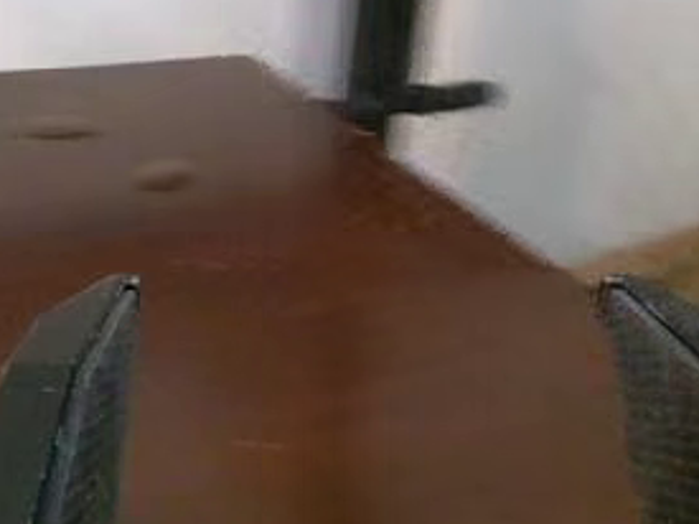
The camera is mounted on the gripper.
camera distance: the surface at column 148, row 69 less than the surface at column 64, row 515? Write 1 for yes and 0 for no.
0
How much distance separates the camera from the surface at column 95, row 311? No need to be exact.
10 centimetres
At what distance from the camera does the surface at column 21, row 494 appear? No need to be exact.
8 centimetres
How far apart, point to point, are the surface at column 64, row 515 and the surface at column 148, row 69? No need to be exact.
67 centimetres
